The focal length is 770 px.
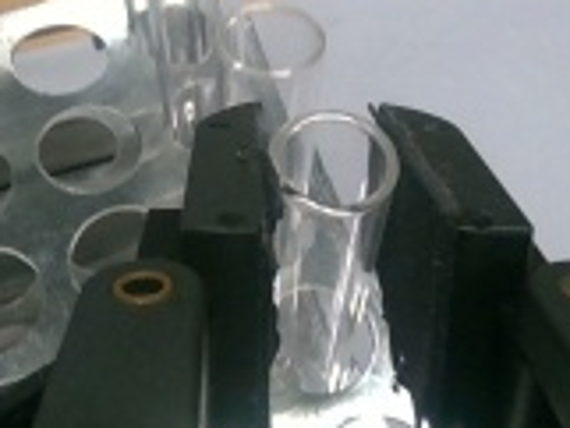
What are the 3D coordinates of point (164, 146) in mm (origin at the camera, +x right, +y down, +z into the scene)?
(-21, -12, 131)

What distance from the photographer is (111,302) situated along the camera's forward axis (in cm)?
7.2

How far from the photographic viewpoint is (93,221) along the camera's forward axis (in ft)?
0.427

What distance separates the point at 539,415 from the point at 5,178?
97 millimetres

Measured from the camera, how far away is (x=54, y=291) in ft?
0.402

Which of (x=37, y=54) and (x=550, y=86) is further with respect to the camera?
(x=550, y=86)

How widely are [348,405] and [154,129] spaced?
0.201 ft

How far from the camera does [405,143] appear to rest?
0.095 metres

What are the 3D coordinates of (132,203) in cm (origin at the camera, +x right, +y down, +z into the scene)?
(-2.6, -0.2, 13.1)

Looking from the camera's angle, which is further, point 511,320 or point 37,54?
point 37,54

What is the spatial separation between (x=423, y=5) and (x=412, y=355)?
205 millimetres

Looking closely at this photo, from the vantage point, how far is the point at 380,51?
25.8 cm

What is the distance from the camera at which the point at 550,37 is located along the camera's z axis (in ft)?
0.881

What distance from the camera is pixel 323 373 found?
0.103 metres

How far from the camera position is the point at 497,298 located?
0.269 feet

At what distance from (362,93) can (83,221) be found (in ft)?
0.452

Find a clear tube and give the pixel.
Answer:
(334, 214)

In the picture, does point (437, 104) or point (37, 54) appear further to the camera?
point (437, 104)
